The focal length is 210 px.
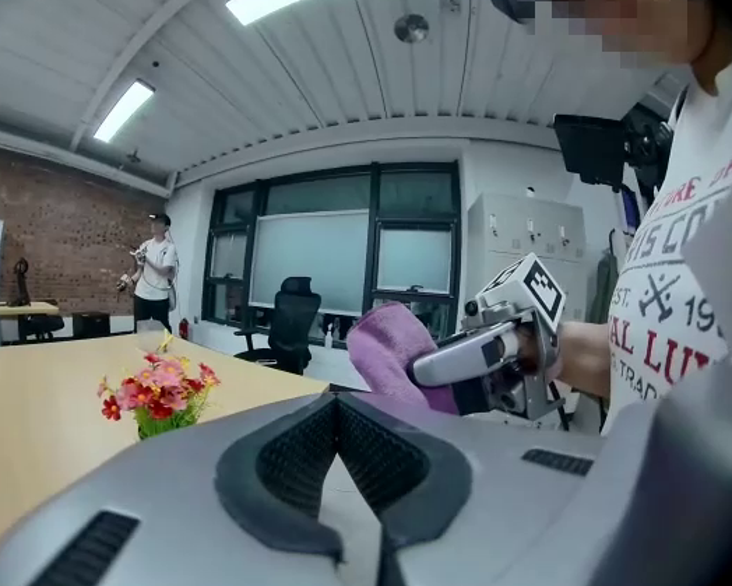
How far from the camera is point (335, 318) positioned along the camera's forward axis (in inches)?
101.17

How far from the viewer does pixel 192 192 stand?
267.2cm

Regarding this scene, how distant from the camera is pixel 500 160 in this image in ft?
6.241

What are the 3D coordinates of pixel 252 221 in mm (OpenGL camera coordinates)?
(-1654, 1064, -2727)

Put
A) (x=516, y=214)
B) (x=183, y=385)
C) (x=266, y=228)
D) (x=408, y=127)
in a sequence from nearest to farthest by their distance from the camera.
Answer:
1. (x=183, y=385)
2. (x=516, y=214)
3. (x=408, y=127)
4. (x=266, y=228)

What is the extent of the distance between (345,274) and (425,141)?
1772 mm

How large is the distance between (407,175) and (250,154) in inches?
85.03

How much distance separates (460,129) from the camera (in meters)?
1.864

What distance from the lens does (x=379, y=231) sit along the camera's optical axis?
2.470 meters

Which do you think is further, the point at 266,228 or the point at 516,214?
the point at 266,228

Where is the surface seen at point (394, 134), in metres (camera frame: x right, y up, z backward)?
(0.359, 1.714, -1.997)

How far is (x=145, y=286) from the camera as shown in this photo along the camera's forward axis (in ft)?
5.110

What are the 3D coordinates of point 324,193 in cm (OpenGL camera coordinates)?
(-53.4, 135.3, -265.8)

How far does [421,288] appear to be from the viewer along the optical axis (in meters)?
2.396

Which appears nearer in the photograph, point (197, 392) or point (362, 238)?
point (197, 392)

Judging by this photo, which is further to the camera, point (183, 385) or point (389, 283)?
point (389, 283)

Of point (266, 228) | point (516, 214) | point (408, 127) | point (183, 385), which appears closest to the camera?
point (183, 385)

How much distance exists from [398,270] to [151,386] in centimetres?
239.4

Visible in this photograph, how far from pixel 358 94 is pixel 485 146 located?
4.754 feet

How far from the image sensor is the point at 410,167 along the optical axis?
2.381 meters

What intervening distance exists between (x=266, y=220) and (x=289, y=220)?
1.369ft

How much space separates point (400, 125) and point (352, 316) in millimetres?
2273

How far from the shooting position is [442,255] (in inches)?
92.62
